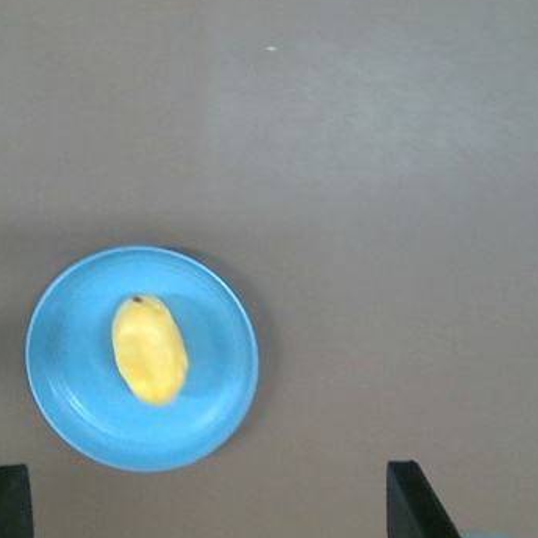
(1) Please identify which of the oval yellow potato and the blue plate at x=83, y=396 is closest to the gripper fingertips.
Solution: The oval yellow potato
